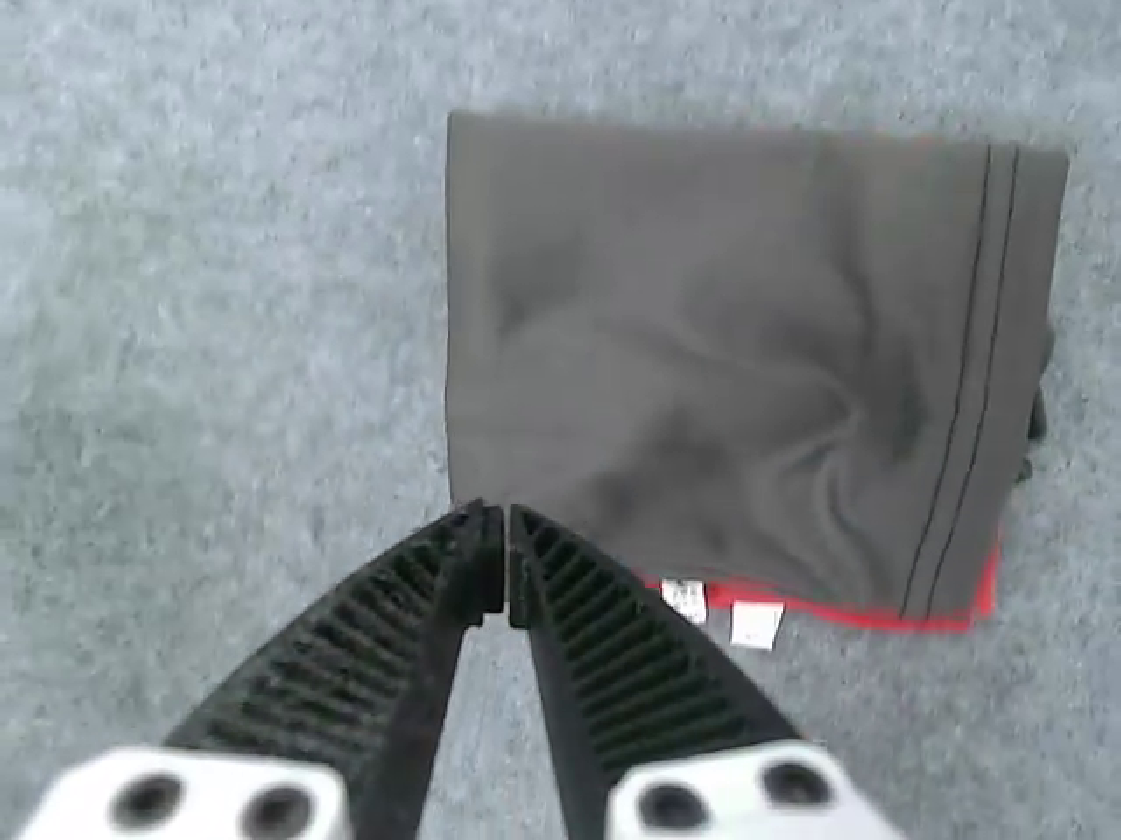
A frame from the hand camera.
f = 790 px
Not the length, the width: how wide is the white tag located at [757, 620]? [inches] Answer: 0.6
How far from the camera would you say the white tag located at [757, 620] is? [inches] Answer: 10.1
